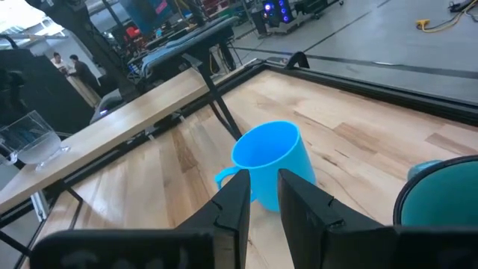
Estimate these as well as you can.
If a sheet slid horizontally across the camera's lens and covered the teal mug at [437, 199] before the blue mug at [269, 149], which side did it come in from, left or right? Answer: right
To keep clear of the teal mug at [437, 199], which way should the gripper head, right or left, from the camera's view? Answer: left
Someone ordered these by distance from the lens, farthest first: the teal mug at [437, 199], then the handle at [219, 178]. Is that correct or wrong? Answer: wrong
